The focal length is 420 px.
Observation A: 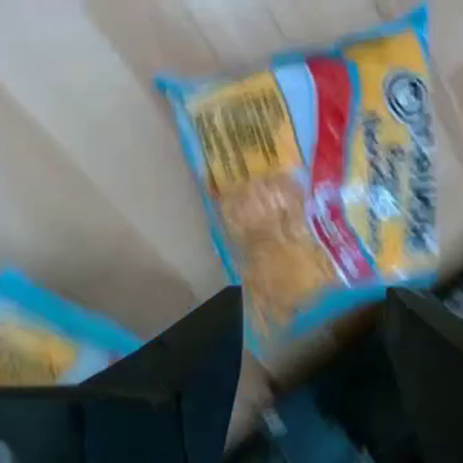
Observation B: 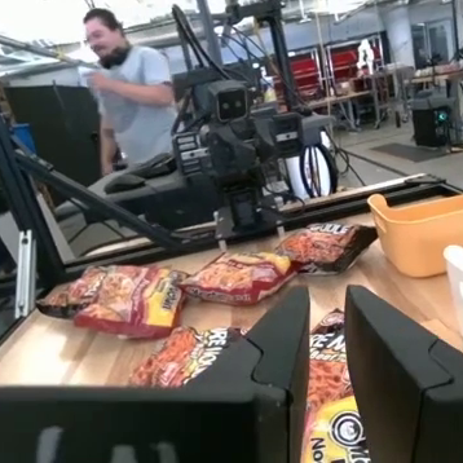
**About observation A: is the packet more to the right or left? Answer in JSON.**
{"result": "right"}

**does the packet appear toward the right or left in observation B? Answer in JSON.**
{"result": "right"}

